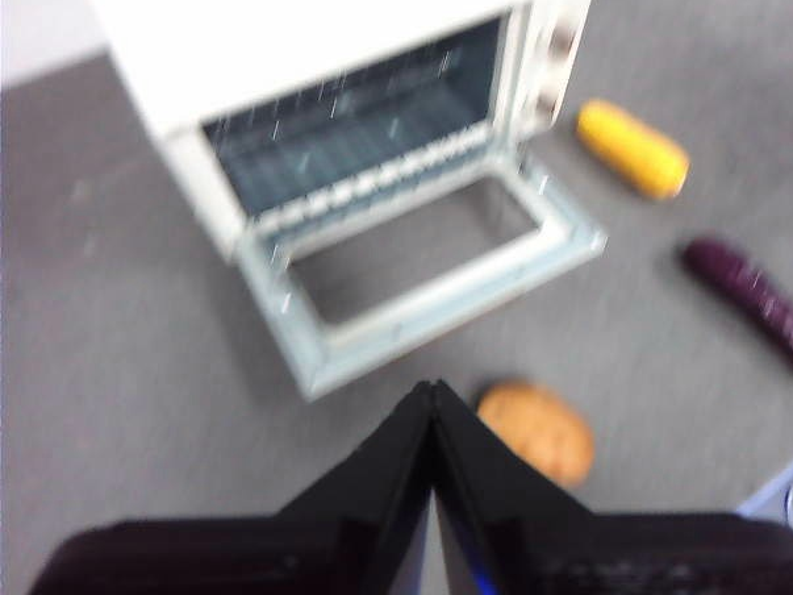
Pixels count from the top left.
sideways offset of the open oven from fingertips: Left: 2.8 inches.
Euclidean distance to the potato from fingertips: 13.8 inches.
TCP to the open oven along tool axis: 13.9 inches.
Vertical direction from the tool axis to the open oven in wrist view: Up.
